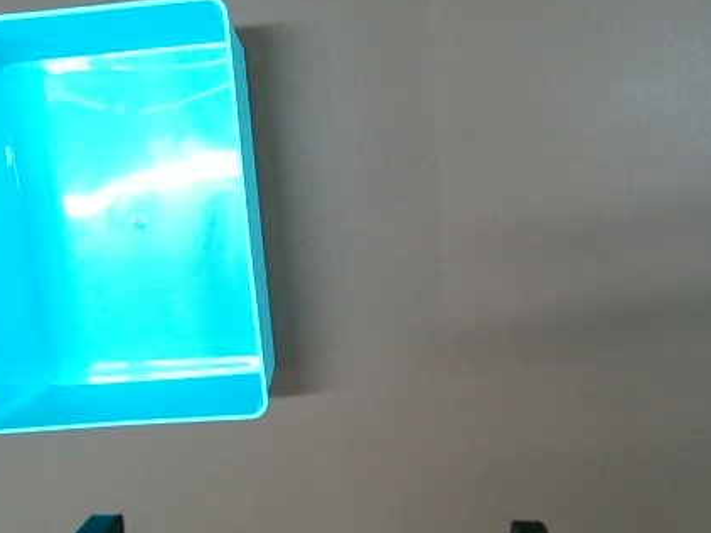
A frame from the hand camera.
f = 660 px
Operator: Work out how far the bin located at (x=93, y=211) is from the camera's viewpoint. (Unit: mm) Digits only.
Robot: 602
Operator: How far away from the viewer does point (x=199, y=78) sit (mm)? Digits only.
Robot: 587
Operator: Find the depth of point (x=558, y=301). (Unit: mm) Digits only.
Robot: 597
